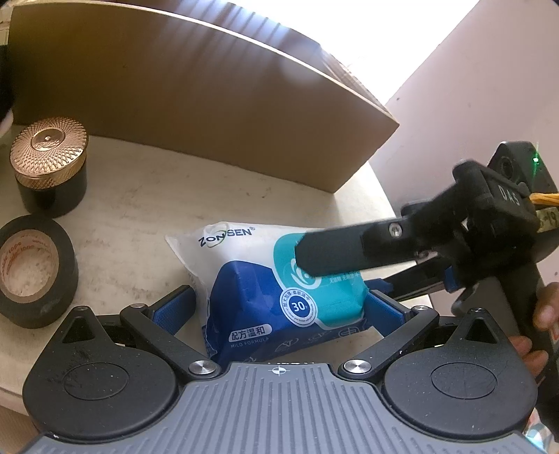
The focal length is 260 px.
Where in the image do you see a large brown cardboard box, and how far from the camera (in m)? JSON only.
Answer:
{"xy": [196, 94], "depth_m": 0.175}

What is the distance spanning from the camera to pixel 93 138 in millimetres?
178

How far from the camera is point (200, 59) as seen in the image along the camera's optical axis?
15.1cm

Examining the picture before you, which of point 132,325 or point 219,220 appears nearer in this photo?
point 132,325

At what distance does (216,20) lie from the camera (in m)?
0.299

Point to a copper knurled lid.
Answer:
(49, 164)

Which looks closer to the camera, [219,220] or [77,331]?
[77,331]

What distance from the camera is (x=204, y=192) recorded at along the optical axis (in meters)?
0.217

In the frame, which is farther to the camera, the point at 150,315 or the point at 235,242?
the point at 235,242

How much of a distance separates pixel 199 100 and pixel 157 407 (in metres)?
0.199

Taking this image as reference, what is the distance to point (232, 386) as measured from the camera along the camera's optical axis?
0.182 ft

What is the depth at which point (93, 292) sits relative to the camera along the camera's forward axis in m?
0.127

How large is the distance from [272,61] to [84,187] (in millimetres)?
165

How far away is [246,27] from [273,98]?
9.87 inches

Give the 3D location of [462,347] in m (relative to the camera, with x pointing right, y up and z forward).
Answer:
(0.056, -0.036, 0.061)

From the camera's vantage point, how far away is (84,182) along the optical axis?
0.472 ft

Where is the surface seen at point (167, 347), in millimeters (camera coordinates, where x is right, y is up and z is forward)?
(-35, -36, 69)

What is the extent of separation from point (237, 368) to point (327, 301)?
2.82 inches

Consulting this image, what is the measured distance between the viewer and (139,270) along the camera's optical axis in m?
0.152
